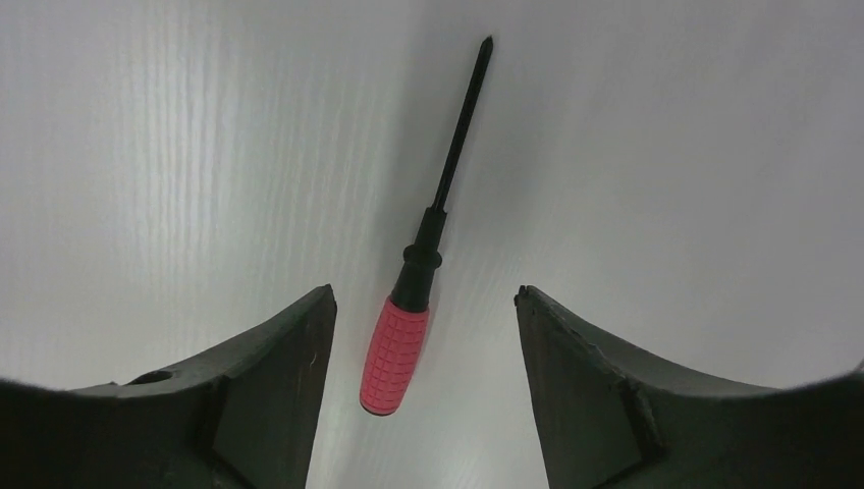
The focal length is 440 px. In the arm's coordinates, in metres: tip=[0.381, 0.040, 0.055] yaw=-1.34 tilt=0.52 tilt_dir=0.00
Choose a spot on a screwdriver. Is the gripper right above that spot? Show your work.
Screwdriver: pixel (400, 328)
Spot straight below the gripper: (415, 255)
Error right in the image ≈ -0.007 m
Error up in the image ≈ -0.030 m
Image right, in the arm's axes = (cos(yaw), sin(yaw)) = (cos(-1.34), sin(-1.34)) = (0.229, -0.973)
Image up, in the arm's axes = (-sin(yaw), cos(yaw)) = (0.973, 0.229)
Move = error right · image right + error up · image up = -0.007 · (0.229, -0.973) + (-0.030) · (0.973, 0.229) = (-0.031, 0.000) m
Goal = tip + move = (0.381, 0.040) + (-0.031, 0.000) = (0.350, 0.040) m
Distance to move = √((-0.031)² + 0.000²) = 0.031 m
Lined up (within 0.02 m)? 0.031 ≥ 0.02, so no
